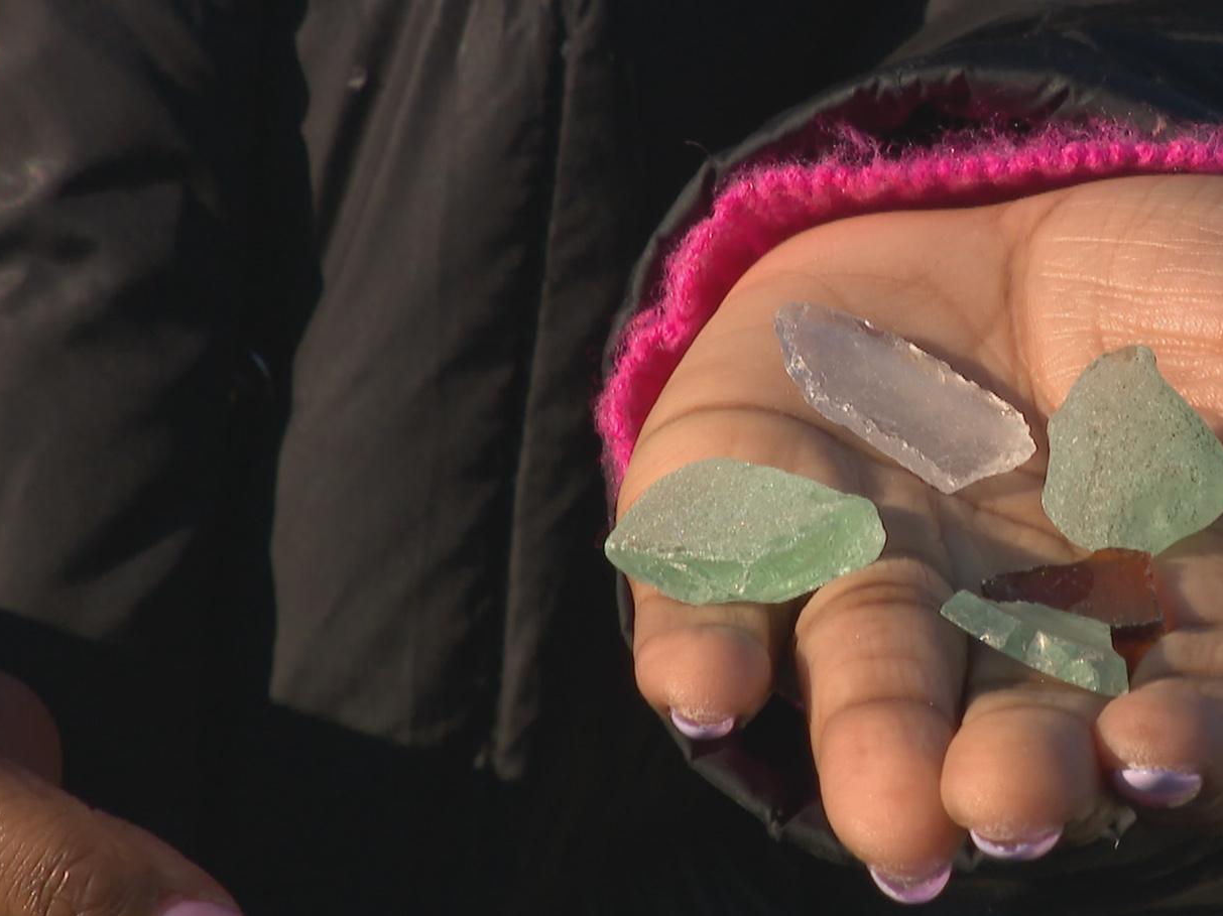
Prompt: What's the camera's distance to the small green glass shard at (742, 534)?
(1) 24.4 cm
(2) 52.9 cm
Response: 1

Prompt: What depth does the camera see the brown sea glass at (1094, 595) at?
(1) 48.2 cm
(2) 6.8 cm
(3) 25.1 cm
(4) 13.1 cm
Response: 3

Prompt: Guess how far point (836, 249) is from the lens.
(1) 12.6 cm
(2) 59.4 cm
(3) 27.4 cm
Response: 3

Prompt: What is the true 3D distance from the brown sea glass at (1094, 595) to the small green glass shard at (742, 534)?
(1) 7.8 cm
(2) 1.6 cm
(3) 3.6 cm
Response: 3

Prompt: How far away does point (820, 351) sit from the point where this was shot?
(1) 26.2 cm
(2) 17.5 cm
Response: 1

